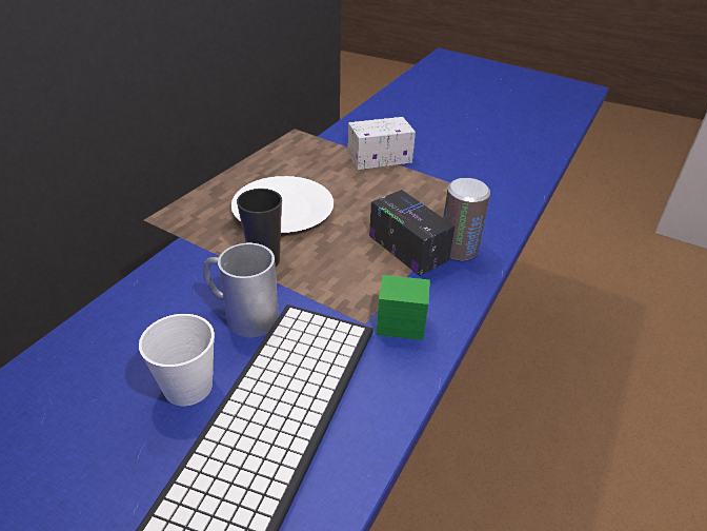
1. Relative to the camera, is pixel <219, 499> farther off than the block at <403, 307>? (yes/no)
no
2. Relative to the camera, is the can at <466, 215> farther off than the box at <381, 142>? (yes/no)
no
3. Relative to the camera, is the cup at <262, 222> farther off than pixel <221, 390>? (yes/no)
yes
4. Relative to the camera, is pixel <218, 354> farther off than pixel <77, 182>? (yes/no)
no
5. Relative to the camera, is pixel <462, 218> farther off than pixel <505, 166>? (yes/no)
no
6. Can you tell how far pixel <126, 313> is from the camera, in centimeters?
Approximately 84.0 cm.
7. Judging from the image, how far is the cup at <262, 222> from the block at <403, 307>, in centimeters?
Close to 24.1 cm.
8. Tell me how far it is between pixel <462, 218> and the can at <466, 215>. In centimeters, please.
Just about 0.9 cm.
